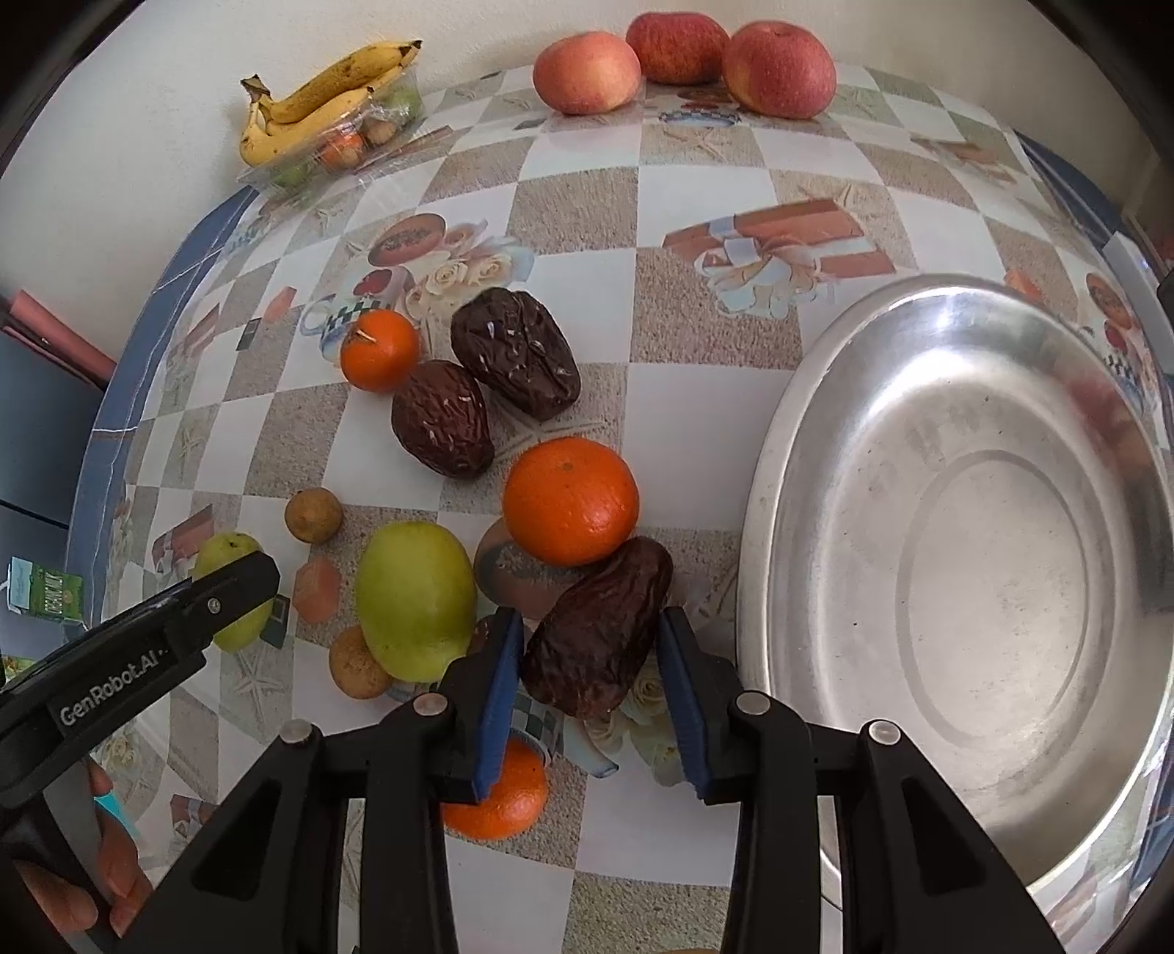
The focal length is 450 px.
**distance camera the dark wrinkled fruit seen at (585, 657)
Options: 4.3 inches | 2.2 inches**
4.3 inches

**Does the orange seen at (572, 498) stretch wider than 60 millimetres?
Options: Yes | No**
No

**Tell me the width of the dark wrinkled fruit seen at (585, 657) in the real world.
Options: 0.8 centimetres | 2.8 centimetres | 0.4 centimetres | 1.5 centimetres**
2.8 centimetres

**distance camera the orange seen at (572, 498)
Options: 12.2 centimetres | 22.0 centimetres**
12.2 centimetres

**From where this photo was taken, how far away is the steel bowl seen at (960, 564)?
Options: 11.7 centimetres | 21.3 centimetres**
11.7 centimetres

